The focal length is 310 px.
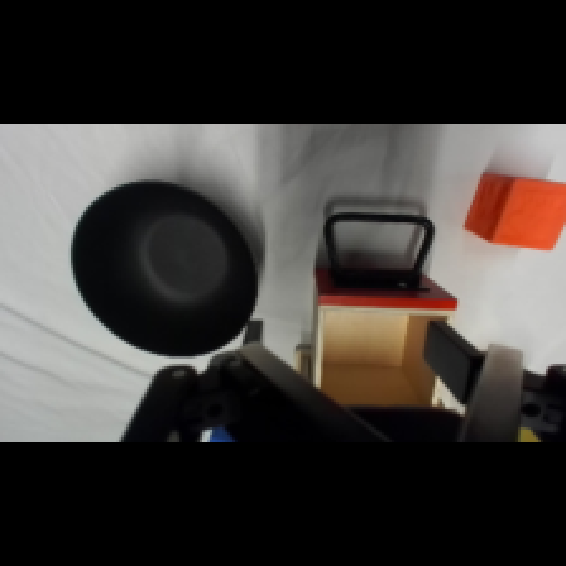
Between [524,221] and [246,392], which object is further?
[524,221]

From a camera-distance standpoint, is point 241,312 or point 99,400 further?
point 99,400

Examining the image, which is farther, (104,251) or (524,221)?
(104,251)

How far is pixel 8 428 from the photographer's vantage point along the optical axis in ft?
1.52

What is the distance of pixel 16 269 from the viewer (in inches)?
14.13

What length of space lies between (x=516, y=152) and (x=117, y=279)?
1.375ft

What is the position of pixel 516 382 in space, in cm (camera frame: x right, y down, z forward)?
(6.8, 2.8, 9.0)

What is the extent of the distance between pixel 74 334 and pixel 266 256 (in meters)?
0.27

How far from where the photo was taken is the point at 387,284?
0.29 m

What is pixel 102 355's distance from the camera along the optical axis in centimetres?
40.1

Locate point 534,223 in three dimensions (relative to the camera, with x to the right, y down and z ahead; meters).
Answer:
(0.217, -0.055, 0.265)

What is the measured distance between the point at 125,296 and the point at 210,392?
275 mm

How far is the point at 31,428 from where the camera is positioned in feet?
1.52

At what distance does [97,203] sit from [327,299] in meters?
0.21

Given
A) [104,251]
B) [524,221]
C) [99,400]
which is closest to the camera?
[524,221]

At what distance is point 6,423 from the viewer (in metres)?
0.46

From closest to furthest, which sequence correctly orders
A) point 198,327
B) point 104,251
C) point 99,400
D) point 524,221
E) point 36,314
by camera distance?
point 524,221
point 104,251
point 198,327
point 36,314
point 99,400

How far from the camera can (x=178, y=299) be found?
0.36 meters

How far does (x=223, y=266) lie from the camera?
1.135 ft

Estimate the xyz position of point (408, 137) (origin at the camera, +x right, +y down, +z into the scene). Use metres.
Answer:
(0.118, -0.142, 0.290)

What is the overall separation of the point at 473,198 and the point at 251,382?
315 millimetres

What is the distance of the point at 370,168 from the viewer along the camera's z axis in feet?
0.99

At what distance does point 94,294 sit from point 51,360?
0.603 ft
